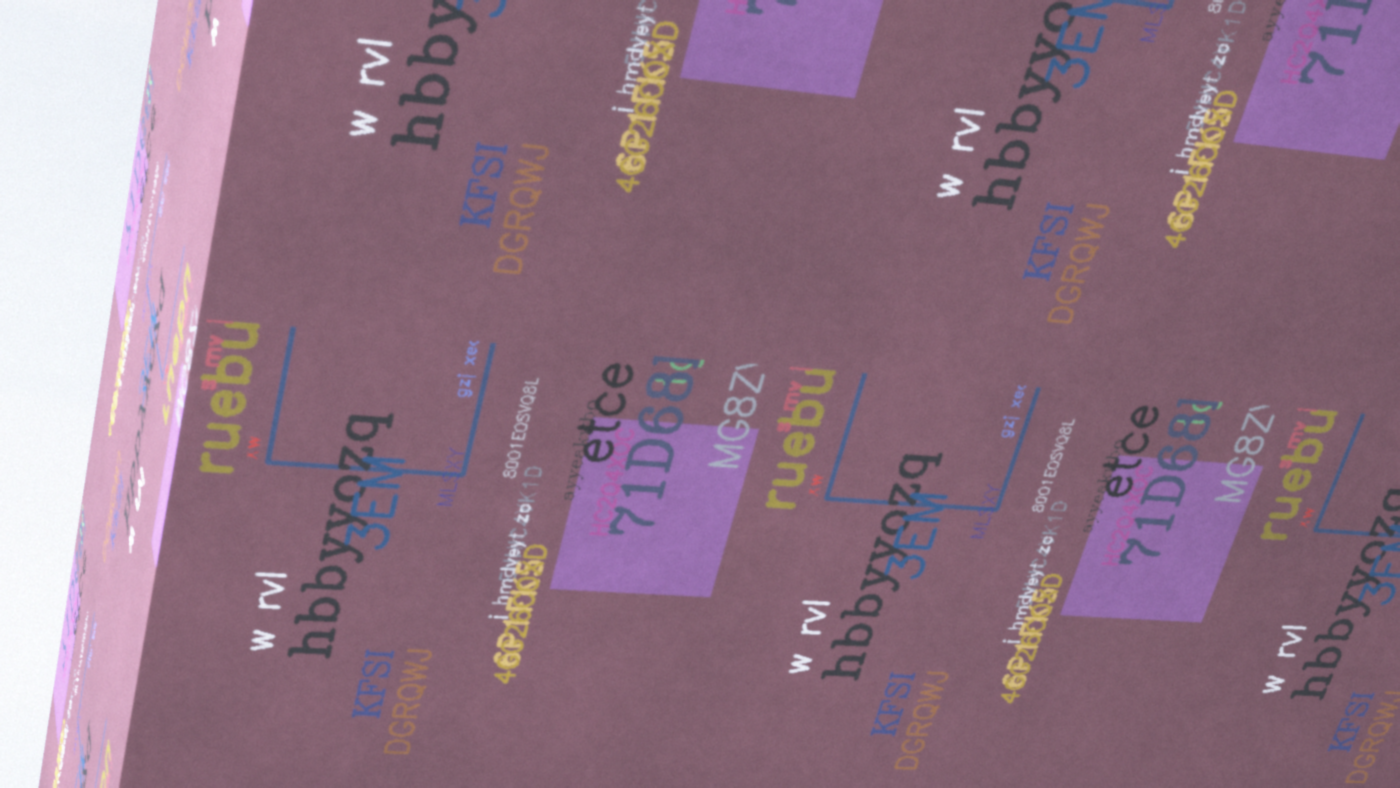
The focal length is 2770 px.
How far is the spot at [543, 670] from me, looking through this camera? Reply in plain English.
Along the camera's viewing axis, the spot at [543, 670] is 0.310 metres out.

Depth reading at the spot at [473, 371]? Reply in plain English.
Seen from the camera, the spot at [473, 371] lies at a depth of 0.286 metres.

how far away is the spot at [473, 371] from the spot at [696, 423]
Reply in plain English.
Measured in 3D, the distance from the spot at [696, 423] to the spot at [473, 371] is 0.026 metres.

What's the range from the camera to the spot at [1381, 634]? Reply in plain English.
The camera depth at the spot at [1381, 634] is 0.339 metres.

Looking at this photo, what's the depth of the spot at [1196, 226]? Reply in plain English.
From the lens, the spot at [1196, 226] is about 0.299 metres away.

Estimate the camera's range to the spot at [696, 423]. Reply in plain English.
The spot at [696, 423] appears at a camera distance of 0.297 metres.

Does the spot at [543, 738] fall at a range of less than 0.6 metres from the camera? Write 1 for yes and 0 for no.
1

